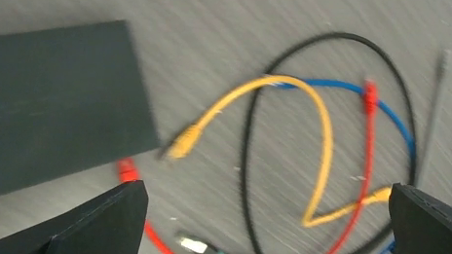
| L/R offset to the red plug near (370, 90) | Right 0.11 metres |
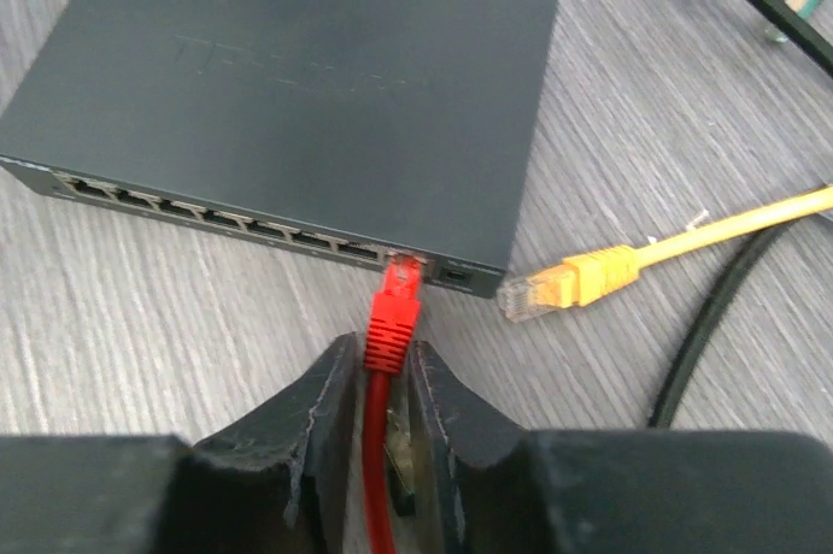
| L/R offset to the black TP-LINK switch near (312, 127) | Left 0.02 metres |
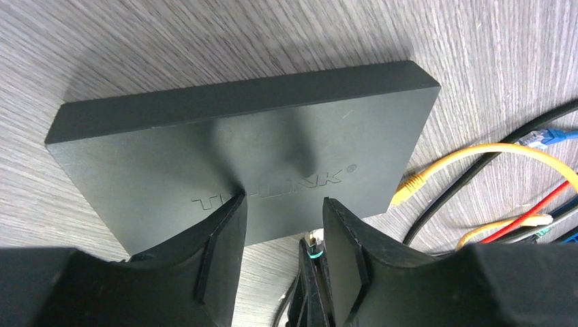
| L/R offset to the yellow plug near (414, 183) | Right 0.10 metres |
